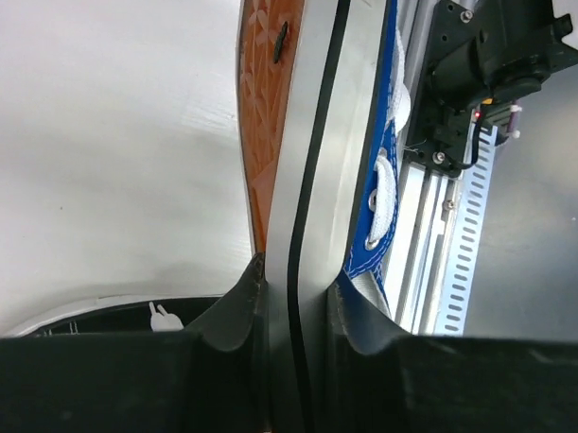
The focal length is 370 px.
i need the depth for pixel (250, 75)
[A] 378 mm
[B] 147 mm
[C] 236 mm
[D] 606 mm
B
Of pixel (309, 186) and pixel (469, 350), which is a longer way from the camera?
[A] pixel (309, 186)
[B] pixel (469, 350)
A
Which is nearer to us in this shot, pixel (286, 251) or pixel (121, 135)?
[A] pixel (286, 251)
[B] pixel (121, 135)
A
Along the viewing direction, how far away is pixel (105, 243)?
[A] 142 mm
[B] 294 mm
B
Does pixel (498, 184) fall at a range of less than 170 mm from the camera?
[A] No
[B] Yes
A
